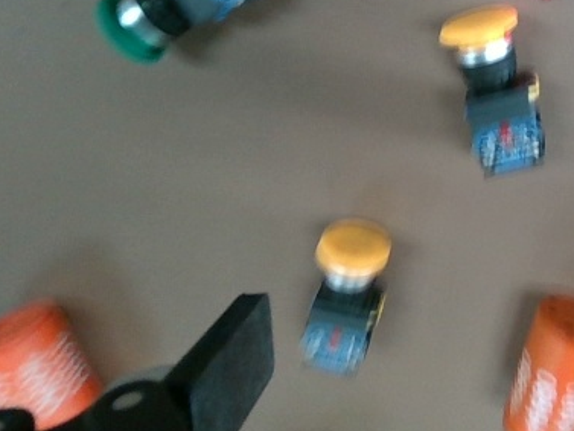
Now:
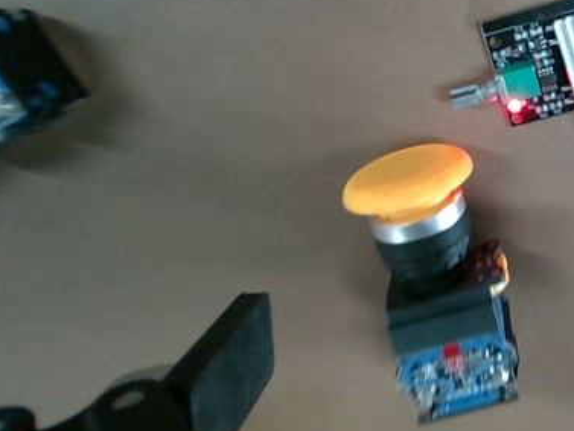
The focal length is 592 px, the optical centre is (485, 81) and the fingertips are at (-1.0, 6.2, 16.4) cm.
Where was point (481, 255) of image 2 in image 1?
[522, 79]
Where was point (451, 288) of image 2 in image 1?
[505, 89]
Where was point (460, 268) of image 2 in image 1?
[510, 83]
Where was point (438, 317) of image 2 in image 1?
[497, 106]
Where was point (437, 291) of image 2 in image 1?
[497, 90]
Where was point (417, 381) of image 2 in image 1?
[483, 151]
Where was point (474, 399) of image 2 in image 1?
[517, 163]
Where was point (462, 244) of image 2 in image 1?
[510, 68]
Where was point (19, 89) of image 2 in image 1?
out of view
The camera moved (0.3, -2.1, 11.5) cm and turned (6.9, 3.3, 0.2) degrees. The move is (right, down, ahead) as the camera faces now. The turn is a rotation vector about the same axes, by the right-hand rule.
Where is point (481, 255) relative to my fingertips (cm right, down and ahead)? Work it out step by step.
Match in image 1: (522, 79)
Lens distortion: small
Without the rotation = (522, 79) rotated by (-6.9, -3.3, -0.2) degrees = (488, 150)
Disparity in y = 150 - 255 = -105 px
Pixels from centre = 150 - 81 = 69 px
Depth = (focal length × move down - pixels from centre × move ahead) / disparity = (592 × (-2.1) - 69 × 11.5) / (-105) = (-1243.2 - 793.5) / (-105) = -2036.7 / (-105) = 19.4 cm
Right of the camera = (x - centre x) × depth / focal length = (481 - 485) × 19.4 / 592 = -0.1 cm
Down from the camera = (y - centre y) × depth / focal length = (255 - 81) × 19.4 / 592 = 5.7 cm
From the fingertips = (right, down, depth) - fingertips = (-0.1, 5.7, 19.4) - (-1.0, 6.2, 16.4) = (0.9, -0.5, 3.0) cm
Is that point where the fingertips would close? no
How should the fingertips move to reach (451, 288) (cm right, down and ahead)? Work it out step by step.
Match in image 1: (505, 89)
Lens distortion: small
Without the rotation = (505, 89) rotated by (-6.9, -3.3, -0.2) degrees = (471, 161)
Disparity in y = 161 - 288 = -127 px
Pixels from centre = 161 - 81 = 80 px
Depth = (focal length × move down - pixels from centre × move ahead) / disparity = (592 × (-2.1) - 80 × 11.5) / (-127) = (-1243.2 - 920) / (-127) = -2163.2 / (-127) = 17.0 cm
Right of the camera = (x - centre x) × depth / focal length = (451 - 485) × 17.0 / 592 = -1.0 cm
Down from the camera = (y - centre y) × depth / focal length = (288 - 81) × 17.0 / 592 = 5.9 cm
From the fingertips = (right, down, depth) - fingertips = (-1.0, 5.9, 17.0) - (-1.0, 6.2, 16.4) = (0.0, -0.3, 0.6) cm
Is that point where the fingertips would close? maybe
